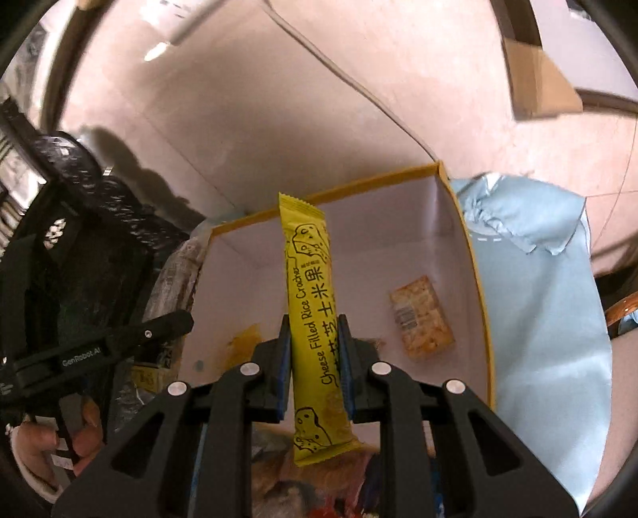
The yellow-rimmed box at (x=480, y=303) sits 12.9 cm from the camera.
In this image, the depth of the yellow cracker stick at (x=313, y=303) is roughly 10.8 cm.
The spot at pixel (x=469, y=92) has a depth from the camera of 19.3 cm.
From the viewpoint of this photo, the spot at pixel (x=319, y=115) is 26.6 cm away.
The estimated depth of the spot at pixel (x=494, y=418) from the camera is 4.7 cm.
From the lens, the spot at pixel (x=276, y=385) is about 7.2 cm away.
